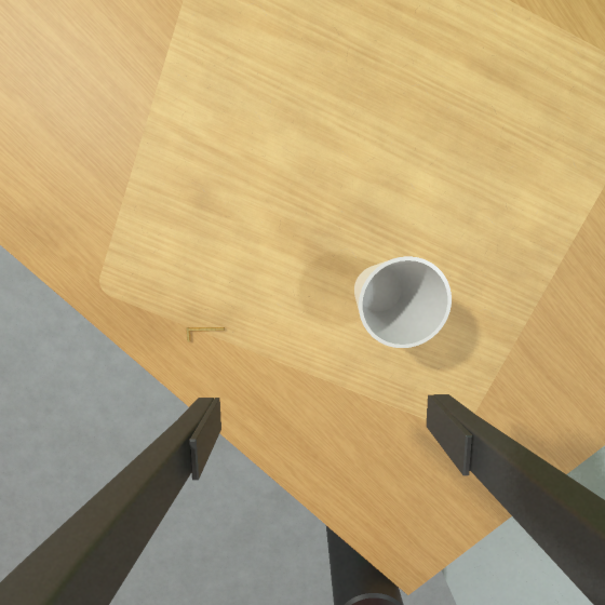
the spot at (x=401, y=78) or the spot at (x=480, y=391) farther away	the spot at (x=480, y=391)
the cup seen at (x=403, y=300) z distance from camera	306 mm
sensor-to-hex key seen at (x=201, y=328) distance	319 mm
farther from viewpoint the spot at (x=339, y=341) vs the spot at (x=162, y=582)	the spot at (x=162, y=582)
